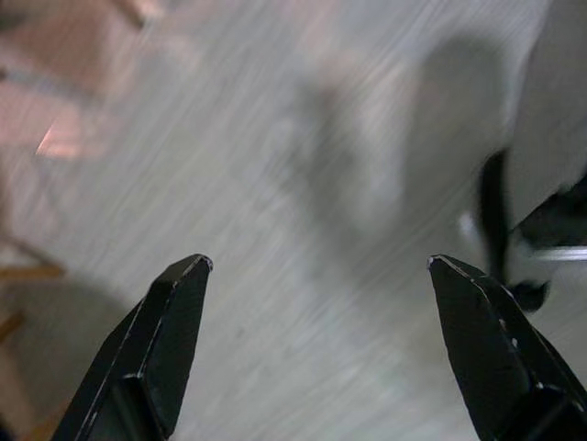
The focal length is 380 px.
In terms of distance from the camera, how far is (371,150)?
52.6 centimetres

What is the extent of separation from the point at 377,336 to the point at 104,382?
530 mm

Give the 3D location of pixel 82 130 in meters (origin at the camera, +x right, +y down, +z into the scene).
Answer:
(-0.375, -0.157, 0.650)

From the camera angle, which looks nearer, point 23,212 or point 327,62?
point 327,62

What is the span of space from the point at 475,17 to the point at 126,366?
555mm

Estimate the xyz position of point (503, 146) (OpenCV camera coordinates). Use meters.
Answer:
(0.270, -0.096, 0.486)

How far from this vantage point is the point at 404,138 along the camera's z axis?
0.51m

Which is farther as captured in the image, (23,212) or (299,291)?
(23,212)

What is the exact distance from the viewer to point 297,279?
0.58 metres

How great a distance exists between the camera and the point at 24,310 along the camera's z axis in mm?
799

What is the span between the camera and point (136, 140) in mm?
621

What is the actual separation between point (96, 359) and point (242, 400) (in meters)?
0.63

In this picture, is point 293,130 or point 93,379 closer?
point 93,379

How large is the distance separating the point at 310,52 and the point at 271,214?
0.24 meters

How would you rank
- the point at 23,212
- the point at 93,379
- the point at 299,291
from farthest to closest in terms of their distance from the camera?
1. the point at 23,212
2. the point at 299,291
3. the point at 93,379

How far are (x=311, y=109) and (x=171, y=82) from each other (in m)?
0.23

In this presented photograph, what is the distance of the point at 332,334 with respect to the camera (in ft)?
1.87

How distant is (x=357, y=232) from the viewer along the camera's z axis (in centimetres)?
54.5

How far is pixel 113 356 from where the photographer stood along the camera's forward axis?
2.73 inches

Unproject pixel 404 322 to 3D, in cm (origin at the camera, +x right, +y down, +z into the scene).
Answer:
(15.6, 14.7, 53.9)

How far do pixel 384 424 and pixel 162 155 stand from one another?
545 mm

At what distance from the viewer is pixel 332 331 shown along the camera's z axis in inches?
22.45

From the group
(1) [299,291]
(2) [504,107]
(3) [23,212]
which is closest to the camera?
(2) [504,107]
